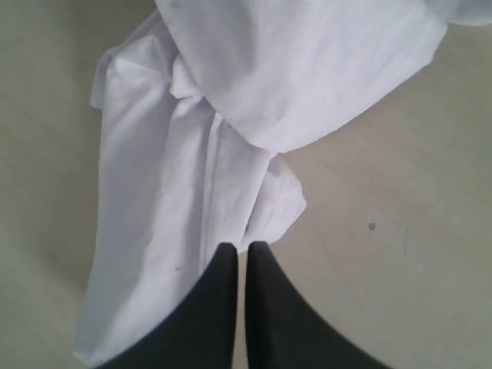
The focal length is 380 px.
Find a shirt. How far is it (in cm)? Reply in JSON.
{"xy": [307, 69], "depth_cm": 18.0}
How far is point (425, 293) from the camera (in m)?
0.233
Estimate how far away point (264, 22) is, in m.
0.173
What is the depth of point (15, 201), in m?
0.325
